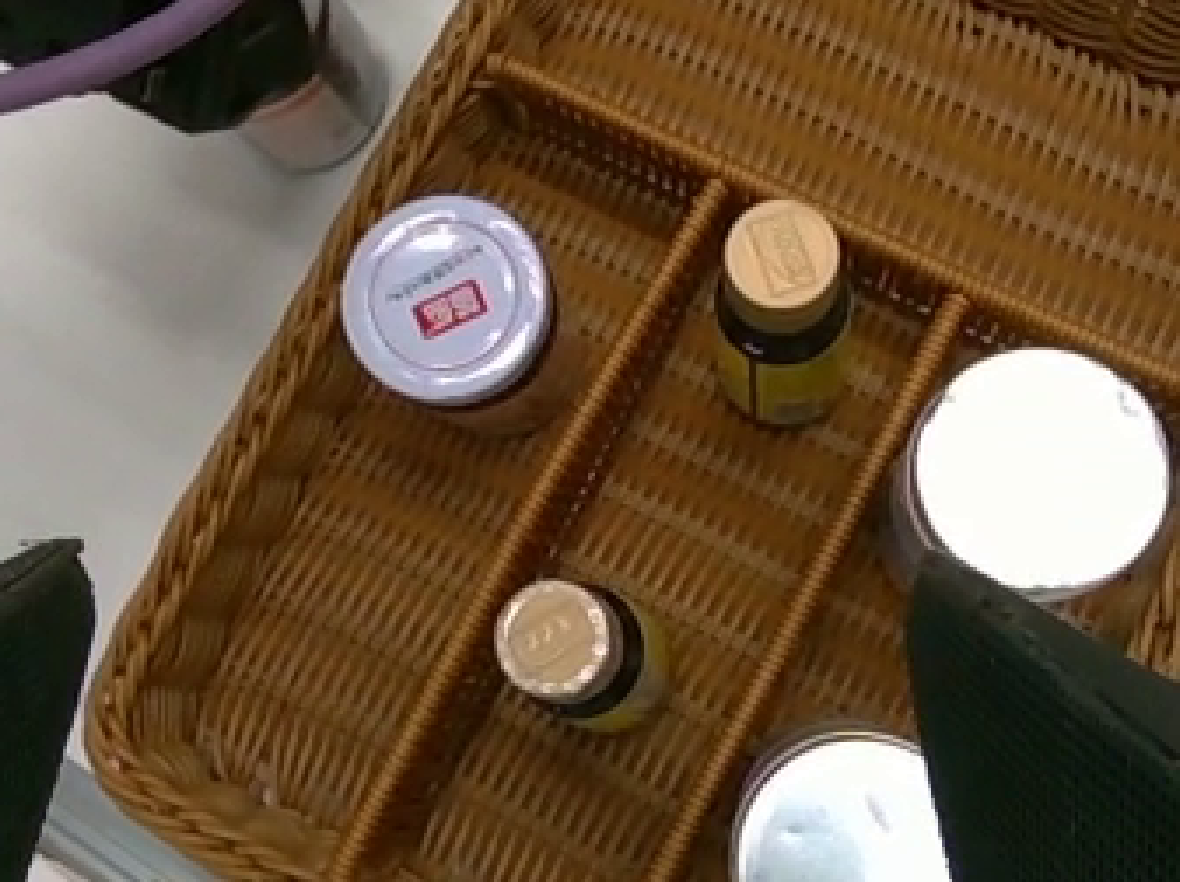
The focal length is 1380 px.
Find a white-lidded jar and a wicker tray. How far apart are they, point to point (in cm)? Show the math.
White-lidded jar: at (446, 299), depth ≈ 40.0 cm
Wicker tray: at (1076, 127), depth ≈ 47.2 cm
Difference in the image plane ≈ 22.2 cm
Depth difference = 47.2 − 40.0 = 7.2 cm
Distance = √(difference in the image plane² + depth difference²) = √(22.2² + 7.2²) = 23.3 cm
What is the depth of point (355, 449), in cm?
49.6
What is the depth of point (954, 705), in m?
0.131
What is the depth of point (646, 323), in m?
0.436
